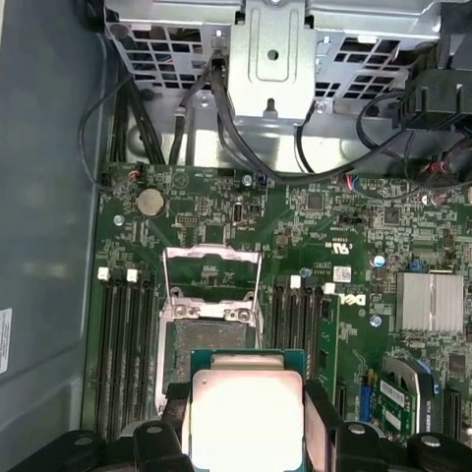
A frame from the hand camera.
Input: What's the actual width across the finned heatsink at pixel (427, 301)?
1) 4.6 centimeters 2) 17.1 centimeters 3) 8.9 centimeters
Output: 1
Input: I want to know how far the cpu cover at pixel (211, 251) is from the camera.
1) 24.4 centimeters 2) 12.2 centimeters
Output: 1
Input: How far is the finned heatsink at pixel (427, 301) from me, looking through this camera?
1) 27.6 centimeters 2) 18.8 centimeters
Output: 1
